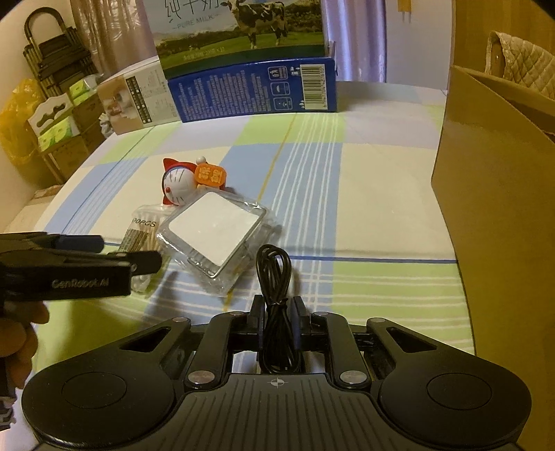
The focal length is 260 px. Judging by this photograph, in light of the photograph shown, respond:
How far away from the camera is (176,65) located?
0.340 meters

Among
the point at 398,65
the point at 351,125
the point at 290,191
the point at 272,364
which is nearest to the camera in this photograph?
the point at 272,364

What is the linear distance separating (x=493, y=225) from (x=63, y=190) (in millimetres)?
599

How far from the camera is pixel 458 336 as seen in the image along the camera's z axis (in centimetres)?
13.9

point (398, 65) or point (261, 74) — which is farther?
point (398, 65)

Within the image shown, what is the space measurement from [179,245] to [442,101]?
52.6 cm

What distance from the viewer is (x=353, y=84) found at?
0.457m

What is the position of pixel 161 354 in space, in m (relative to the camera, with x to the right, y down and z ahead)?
(-0.033, 0.033, 0.064)

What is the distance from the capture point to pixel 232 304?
18.6cm

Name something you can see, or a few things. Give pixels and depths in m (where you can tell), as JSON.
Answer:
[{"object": "coiled black cable", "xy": [276, 278]}, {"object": "brown cardboard box", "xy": [496, 194], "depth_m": 0.112}]

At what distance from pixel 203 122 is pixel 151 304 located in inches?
13.29

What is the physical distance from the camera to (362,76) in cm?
109.8

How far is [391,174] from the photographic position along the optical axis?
0.254m

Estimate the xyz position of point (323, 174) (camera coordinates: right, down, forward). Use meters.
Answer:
(0.049, -0.070, 0.267)

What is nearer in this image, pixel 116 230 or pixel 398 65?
pixel 116 230

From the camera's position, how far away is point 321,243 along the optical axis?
210 mm

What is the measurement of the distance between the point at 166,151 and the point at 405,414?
0.421 meters

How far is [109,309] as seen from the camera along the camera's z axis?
0.195 m
